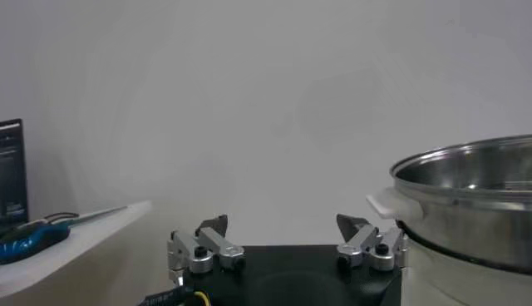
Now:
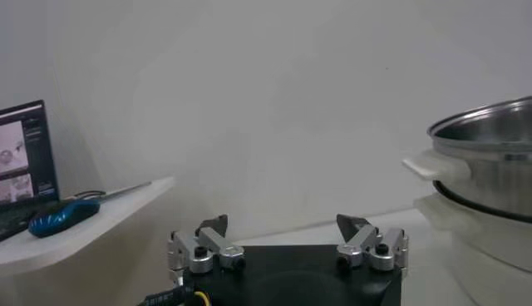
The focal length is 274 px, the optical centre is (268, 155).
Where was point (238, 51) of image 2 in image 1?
[221, 82]
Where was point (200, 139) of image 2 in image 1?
[180, 164]
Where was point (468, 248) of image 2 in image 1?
[425, 283]
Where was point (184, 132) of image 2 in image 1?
[164, 157]
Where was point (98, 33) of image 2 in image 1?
[85, 57]
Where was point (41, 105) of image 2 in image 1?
[19, 123]
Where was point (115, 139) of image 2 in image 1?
[93, 160]
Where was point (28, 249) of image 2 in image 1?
out of view
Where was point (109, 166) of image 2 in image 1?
[85, 188]
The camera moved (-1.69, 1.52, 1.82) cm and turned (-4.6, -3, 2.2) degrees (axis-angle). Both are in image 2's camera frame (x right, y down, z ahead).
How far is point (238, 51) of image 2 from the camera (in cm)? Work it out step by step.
Match in image 1: (221, 82)
Lens distortion: small
Corrected for the turn = (221, 82) rotated by (4.6, 3, -2.2) degrees = (231, 60)
Disparity in y = 60 - 51 = 9 px, too small to triangulate
Estimated depth: about 63.1 cm
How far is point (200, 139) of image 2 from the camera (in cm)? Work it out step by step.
Match in image 1: (180, 164)
Lens distortion: small
Corrected for the turn = (180, 164) rotated by (4.6, 3, -2.2) degrees = (196, 145)
Disparity in y = 145 - 139 = 6 px, too small to triangulate
Estimated depth: about 68.2 cm
